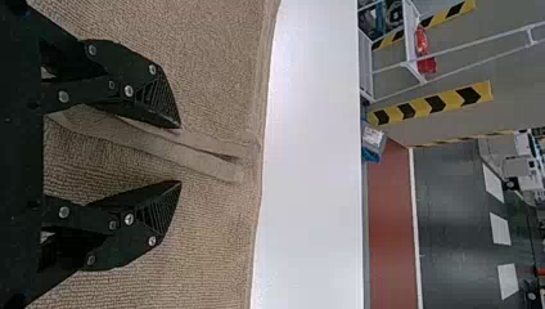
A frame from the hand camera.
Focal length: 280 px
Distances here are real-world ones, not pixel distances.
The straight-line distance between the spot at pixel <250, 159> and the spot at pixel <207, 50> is 0.097m.
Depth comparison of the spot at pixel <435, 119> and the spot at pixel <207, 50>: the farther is the spot at pixel <435, 119>.
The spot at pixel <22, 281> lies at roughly 0.099m from the camera.
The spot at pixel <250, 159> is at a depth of 0.244m.
